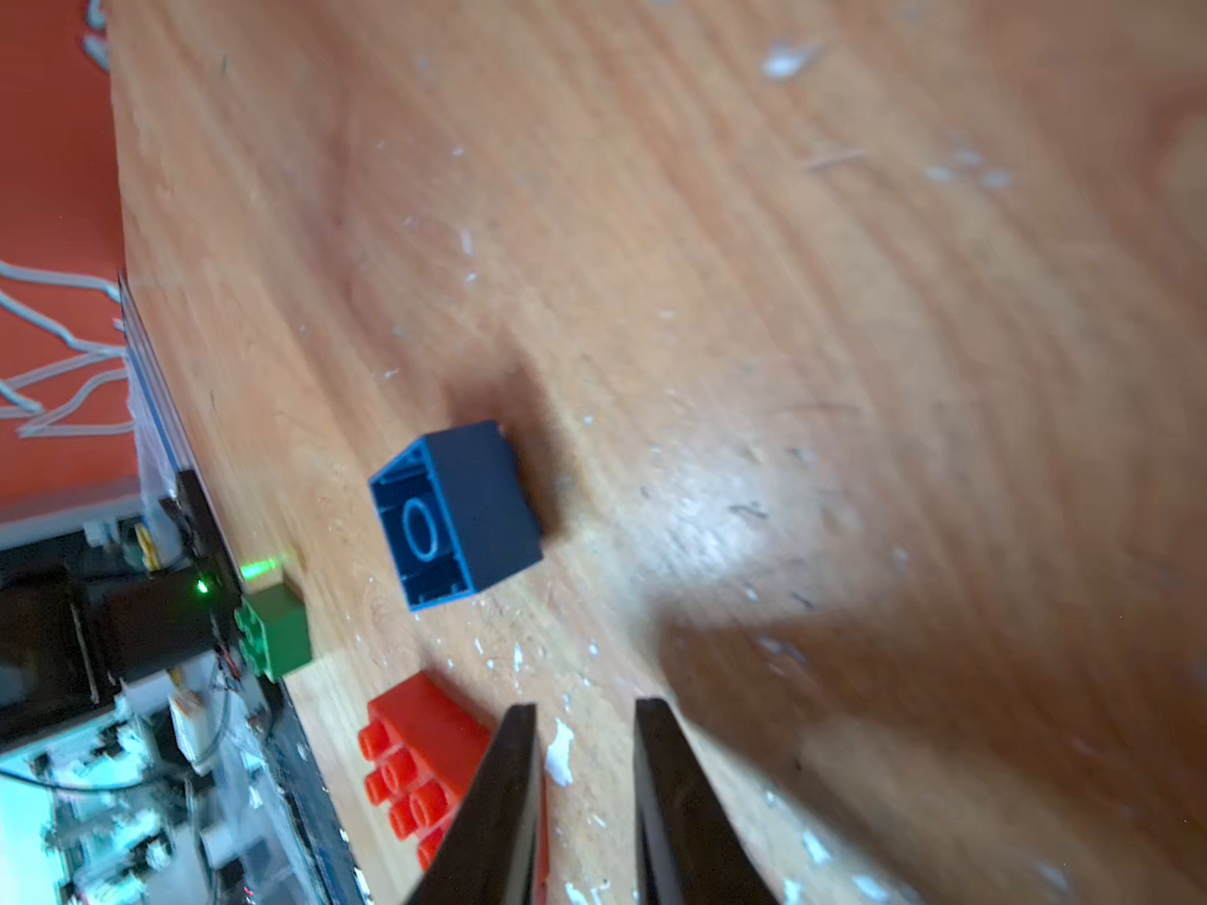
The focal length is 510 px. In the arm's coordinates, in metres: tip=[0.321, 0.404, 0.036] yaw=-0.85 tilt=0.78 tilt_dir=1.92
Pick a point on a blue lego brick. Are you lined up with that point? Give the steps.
Blue lego brick: at (460, 527)
Where the gripper would land if lowered vertically: (643, 683)
Error right in the picture ≈ -0.030 m
Error up in the picture ≈ 0.031 m
Picture right, in the arm's axes = (cos(yaw), sin(yaw)) = (cos(-0.85), sin(-0.85)) = (0.660, -0.751)
Picture up, in the arm's axes = (-sin(yaw), cos(yaw)) = (0.751, 0.660)
Move = error right * picture right + error up * picture up = -0.030 * (0.660, -0.751) + 0.031 * (0.751, 0.660) = (0.003, 0.043) m
Target = tip + move = (0.321, 0.404) + (0.003, 0.043) = (0.324, 0.447) m
Length of the move = sqrt(0.003^2 + 0.043^2) = 0.043 m
Lined up (within 0.02 m)? 0.043 >= 0.02, so no
